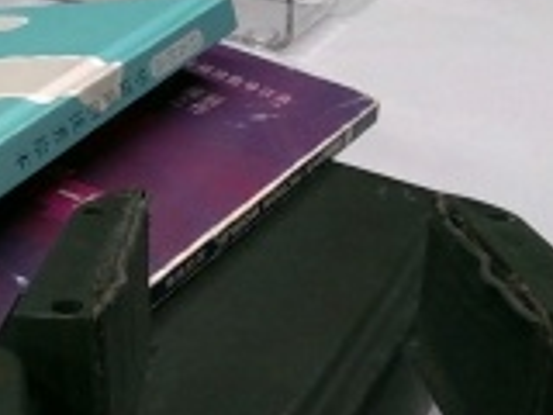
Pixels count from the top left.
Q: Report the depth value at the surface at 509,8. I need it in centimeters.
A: ~35 centimeters
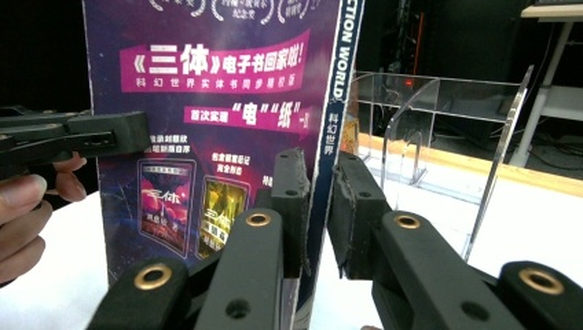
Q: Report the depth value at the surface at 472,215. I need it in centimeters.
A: ~31 centimeters
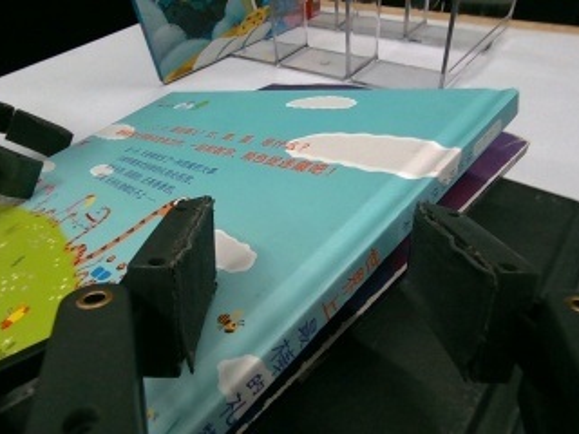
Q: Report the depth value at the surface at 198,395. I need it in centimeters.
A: ~7 centimeters
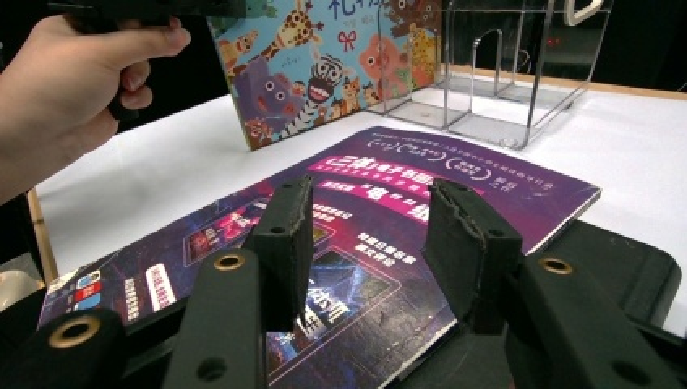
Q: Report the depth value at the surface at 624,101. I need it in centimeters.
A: ~36 centimeters
